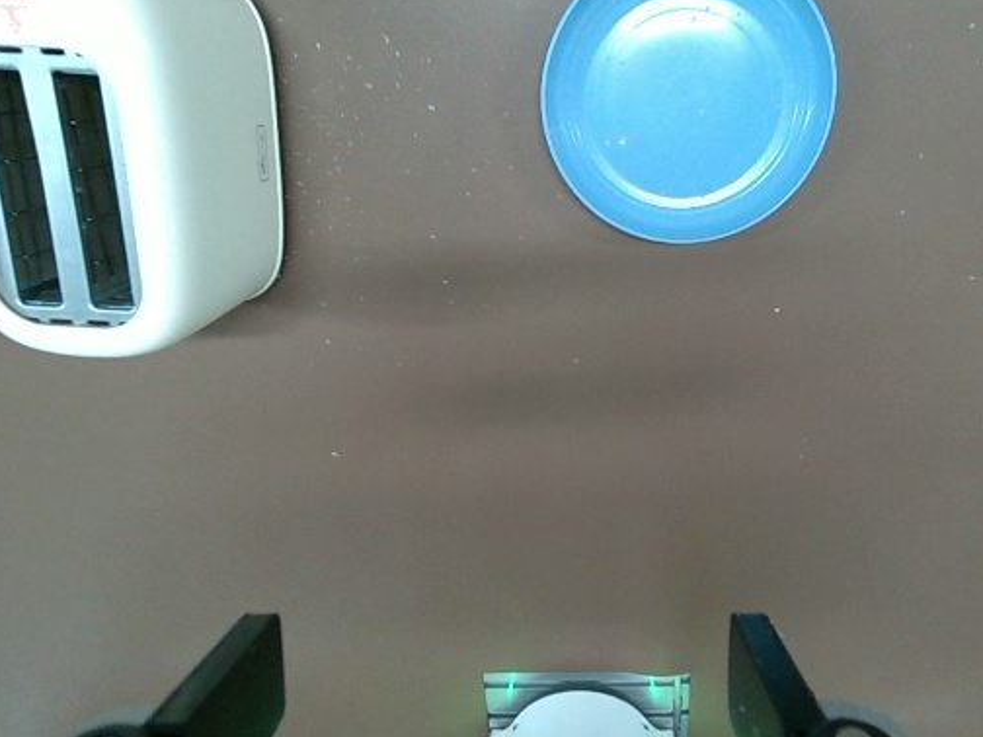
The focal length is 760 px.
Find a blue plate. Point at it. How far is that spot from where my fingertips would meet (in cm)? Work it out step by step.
Where the fingertips would meet: at (509, 629), depth ~ 16.4 cm
Blue plate: at (691, 61), depth ~ 51.8 cm
Ahead = object depth - fingertip depth = 51.8 - 16.4 = 35.4 cm
Right of the fingertips ~ 10.3 cm
Down from the fingertips ~ -25.6 cm
Total distance = sqrt(ahead**2 + right**2 + down**2) = sqrt(35.4**2 + 10.3**2 + (-25.6)**2) = 44.9 cm
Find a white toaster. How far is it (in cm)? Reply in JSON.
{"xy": [102, 110], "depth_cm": 42.4}
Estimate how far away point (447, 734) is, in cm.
74.2
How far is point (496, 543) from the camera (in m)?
0.664
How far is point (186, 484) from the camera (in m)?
0.654
